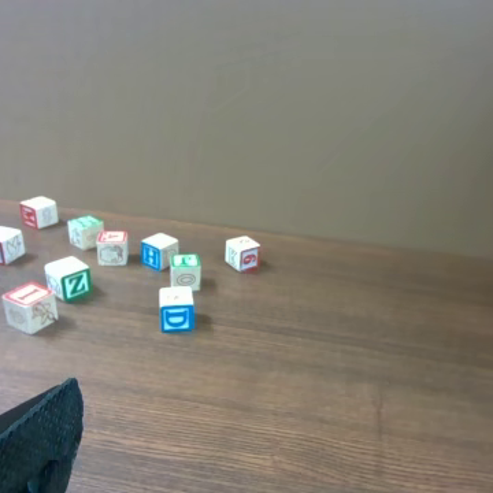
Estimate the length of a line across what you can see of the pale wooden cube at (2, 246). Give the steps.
Actual span ≈ 4.1 cm
Endpoints: (2, 226), (2, 263)
Span in pixels = 263 - 226 = 37 px
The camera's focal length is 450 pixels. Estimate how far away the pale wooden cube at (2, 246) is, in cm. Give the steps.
Distance = focal length · actual span / span in pixels = 450 · 4.1 / 37 = 49.9 cm
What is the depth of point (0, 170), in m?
0.62
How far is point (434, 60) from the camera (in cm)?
52.5
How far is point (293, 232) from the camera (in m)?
0.63
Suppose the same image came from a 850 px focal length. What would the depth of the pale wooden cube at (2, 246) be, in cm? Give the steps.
Distance = focal length · actual span / span in pixels = 850 · 4.1 / 37 = 94.2 cm
